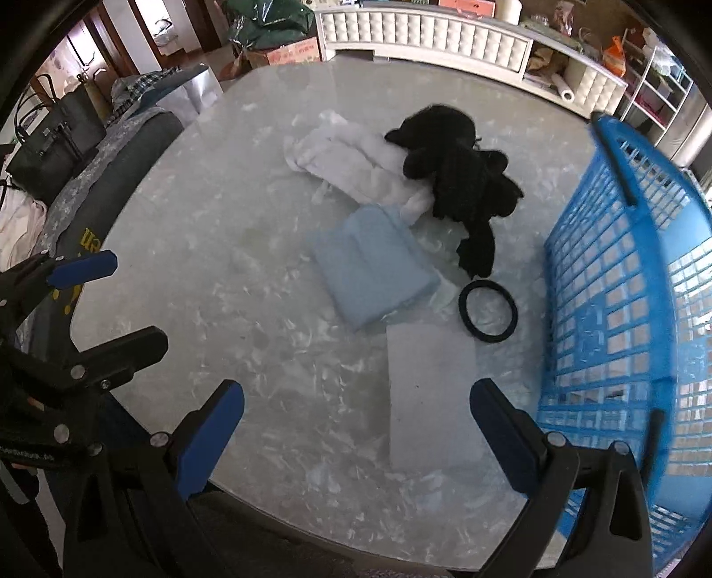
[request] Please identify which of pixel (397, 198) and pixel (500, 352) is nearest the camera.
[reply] pixel (500, 352)
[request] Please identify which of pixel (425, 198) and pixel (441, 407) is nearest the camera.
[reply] pixel (441, 407)
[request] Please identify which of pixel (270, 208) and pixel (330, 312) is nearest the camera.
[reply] pixel (330, 312)
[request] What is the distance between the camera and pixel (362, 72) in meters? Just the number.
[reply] 0.311
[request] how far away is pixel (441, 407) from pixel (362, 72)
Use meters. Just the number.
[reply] 0.453
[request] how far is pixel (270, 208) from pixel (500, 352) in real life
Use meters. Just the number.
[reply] 0.224
